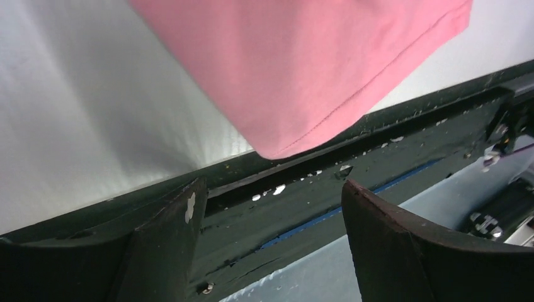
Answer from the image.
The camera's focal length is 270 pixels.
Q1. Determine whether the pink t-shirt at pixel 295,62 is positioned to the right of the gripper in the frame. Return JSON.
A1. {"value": true}

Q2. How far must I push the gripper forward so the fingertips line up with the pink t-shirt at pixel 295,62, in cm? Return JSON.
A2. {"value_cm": 4.4}

